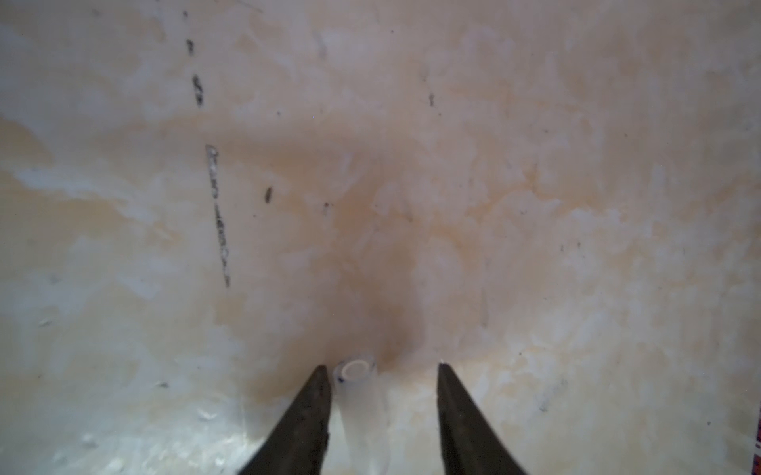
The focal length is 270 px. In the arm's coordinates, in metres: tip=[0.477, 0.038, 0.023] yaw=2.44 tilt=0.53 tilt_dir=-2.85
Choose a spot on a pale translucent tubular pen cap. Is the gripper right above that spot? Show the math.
Pale translucent tubular pen cap: at (359, 391)
Going straight down, the gripper lands at: (378, 373)
Offset right in the image ≈ -0.008 m
Offset up in the image ≈ -0.005 m
Image right, in the arm's axes = (cos(yaw), sin(yaw)) = (cos(2.44), sin(2.44)) = (-0.764, 0.645)
Image up, in the arm's axes = (-sin(yaw), cos(yaw)) = (-0.645, -0.764)
Move = offset right · image right + offset up · image up = -0.008 · (-0.764, 0.645) + (-0.005) · (-0.645, -0.764) = (0.009, -0.001) m
Goal = tip + move = (0.477, 0.038) + (0.009, -0.001) = (0.486, 0.037) m
Distance to move = √(0.009² + (-0.001)²) = 0.009 m
Lined up (within 0.02 m)? 0.009 < 0.02, so yes
